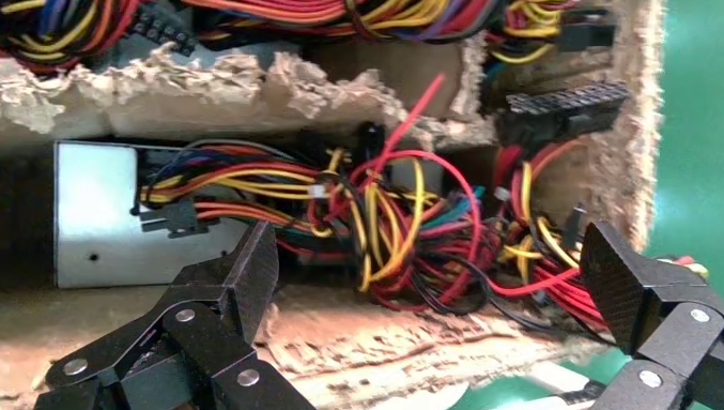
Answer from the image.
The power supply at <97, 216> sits 20.3 cm from the camera.
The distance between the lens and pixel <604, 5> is 19.2 cm.
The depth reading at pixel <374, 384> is 13.5 cm.
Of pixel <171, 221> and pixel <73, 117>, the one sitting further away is pixel <171, 221>.
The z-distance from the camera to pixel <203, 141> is 18.5 cm.
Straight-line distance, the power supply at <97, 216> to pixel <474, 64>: 16.6 cm.
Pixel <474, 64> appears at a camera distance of 17.0 cm.
